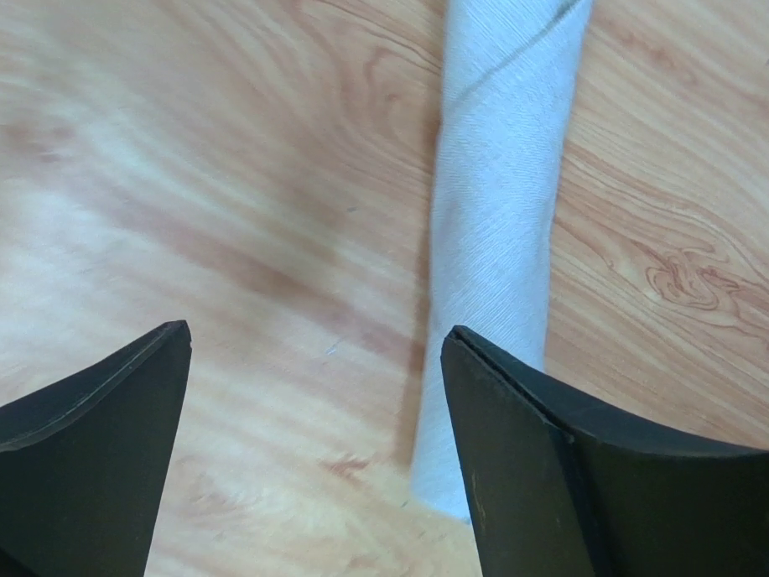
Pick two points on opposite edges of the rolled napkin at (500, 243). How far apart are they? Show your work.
True size ≈ 5.3 cm
Edges: (429, 237), (549, 248)
Apparent size = √((549 − 429)² + (248 − 237)²) = 121 px
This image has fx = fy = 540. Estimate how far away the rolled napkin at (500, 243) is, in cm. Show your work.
Distance = focal length × true size ÷ apparent size = 540 × 5.3 ÷ 121 = 23.7 cm
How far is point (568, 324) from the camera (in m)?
0.261
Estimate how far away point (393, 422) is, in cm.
25.8
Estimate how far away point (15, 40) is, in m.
0.207
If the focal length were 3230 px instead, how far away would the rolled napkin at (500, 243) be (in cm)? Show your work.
Distance = focal length × true size ÷ apparent size = 3230 × 5.3 ÷ 121 = 141.5 cm
